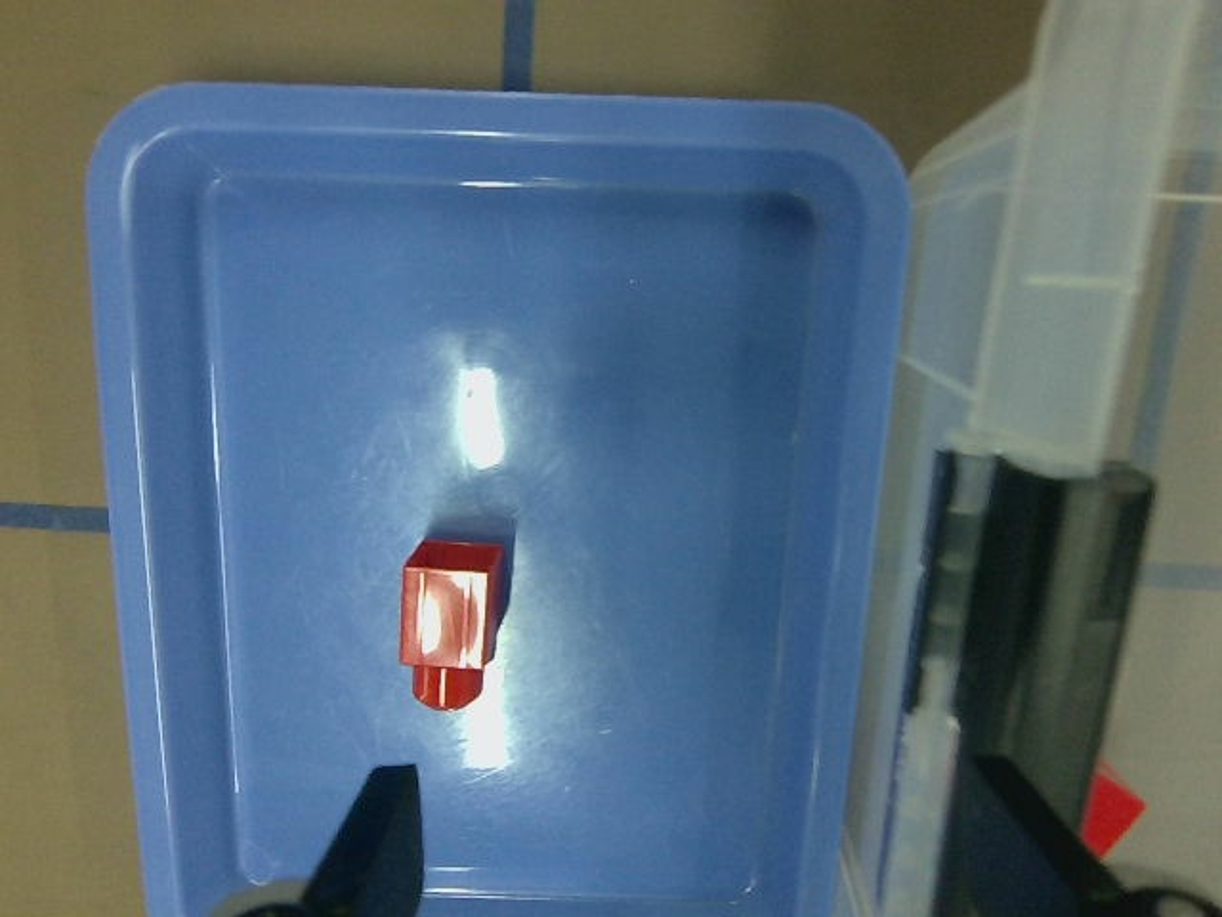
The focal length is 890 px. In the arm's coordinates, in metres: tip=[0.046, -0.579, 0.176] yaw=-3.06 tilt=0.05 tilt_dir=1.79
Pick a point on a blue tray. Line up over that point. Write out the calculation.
Blue tray: at (587, 325)
Where the gripper would land: (649, 538)
Error right in the picture ≈ -0.021 m
Error up in the picture ≈ 0.080 m
Picture right, in the arm's axes = (cos(yaw), sin(yaw)) = (cos(-3.06), sin(-3.06)) = (-0.997, -0.082)
Picture up, in the arm's axes = (-sin(yaw), cos(yaw)) = (0.082, -0.997)
Move = error right × picture right + error up × picture up = -0.021 × (-0.997, -0.082) + 0.080 × (0.082, -0.997) = (0.027, -0.078) m
Goal = tip + move = (0.046, -0.579) + (0.027, -0.078) = (0.073, -0.657) m
Distance to move = √(0.027² + (-0.078)²) = 0.083 m
Lined up before moving (within 0.02 m)? 0.083 ≥ 0.02, so no
